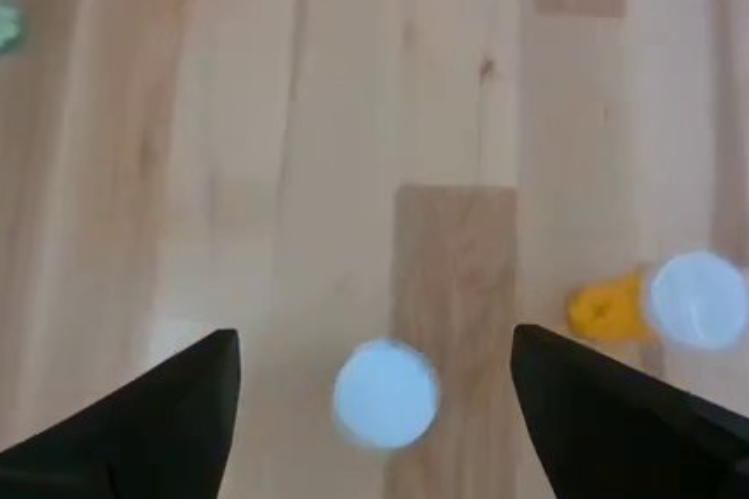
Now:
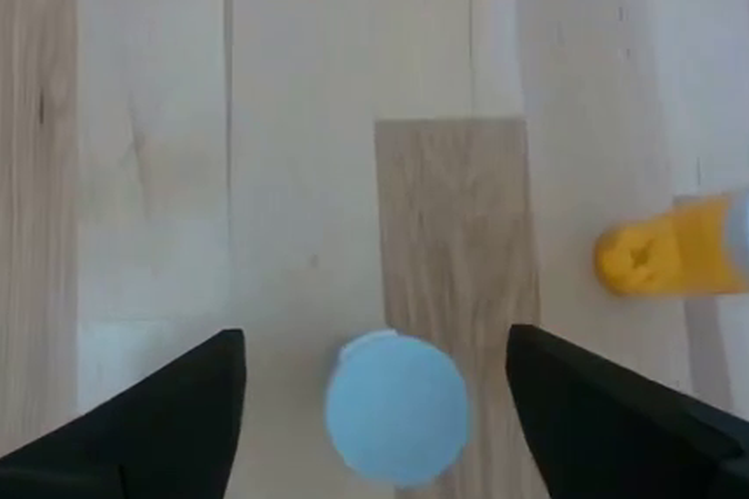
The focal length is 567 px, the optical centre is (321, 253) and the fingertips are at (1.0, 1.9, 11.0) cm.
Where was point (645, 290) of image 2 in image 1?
[602, 336]
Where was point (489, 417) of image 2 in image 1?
[466, 427]
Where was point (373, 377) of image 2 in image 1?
[374, 382]
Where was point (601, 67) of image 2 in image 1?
[585, 154]
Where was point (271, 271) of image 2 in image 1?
[302, 293]
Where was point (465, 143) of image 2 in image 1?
[467, 207]
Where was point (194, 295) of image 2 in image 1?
[241, 305]
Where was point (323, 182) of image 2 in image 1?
[351, 228]
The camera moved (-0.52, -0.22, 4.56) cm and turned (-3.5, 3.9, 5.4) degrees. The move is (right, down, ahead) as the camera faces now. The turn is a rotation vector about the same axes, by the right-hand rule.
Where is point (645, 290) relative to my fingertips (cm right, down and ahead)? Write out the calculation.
Match in image 1: (602, 336)
Lens distortion: small
Corrected for the turn = (602, 336) rotated by (3.5, -3.9, -5.4) degrees = (559, 275)
Parallax in x = 559 - 645 = -86 px
Pixels from centre = 559 - 321 = 238 px
Depth = (focal length * move right - pixels from centre * move ahead) / parallax = (567 * (-0.52) - 238 * 4.56) / (-86) = (-294.84 - 1085.28) / (-86) = -1380.12 / (-86) = 16.0 cm
Right of the camera = (x - centre x) * depth / focal length = (645 - 321) * 16.0 / 567 = 9.1 cm
Down from the camera = (y - centre y) * depth / focal length = (290 - 253) * 16.0 / 567 = 1.0 cm
Offset = (right, down, depth) - fingertips = (9.1, 1.0, 16.0) - (1.0, 1.9, 11.0) = (8.1, -0.9, 5.0) cm
Between the fingers? no
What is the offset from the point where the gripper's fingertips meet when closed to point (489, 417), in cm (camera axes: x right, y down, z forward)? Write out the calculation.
Match in image 1: (466, 427)
Lens distortion: small
Corrected for the turn = (466, 427) rotated by (3.5, -3.9, -5.4) degrees = (437, 375)
Parallax in x = 437 - 489 = -52 px
Pixels from centre = 437 - 321 = 116 px
Depth = (focal length * move right - pixels from centre * move ahead) / parallax = (567 * (-0.52) - 116 * 4.56) / (-52) = (-294.84 - 528.96) / (-52) = -823.8 / (-52) = 15.8 cm
Right of the camera = (x - centre x) * depth / focal length = (489 - 321) * 15.8 / 567 = 4.7 cm
Down from the camera = (y - centre y) * depth / focal length = (417 - 253) * 15.8 / 567 = 4.6 cm
Offset = (right, down, depth) - fingertips = (4.7, 4.6, 15.8) - (1.0, 1.9, 11.0) = (3.7, 2.7, 4.8) cm
Between the fingers? no
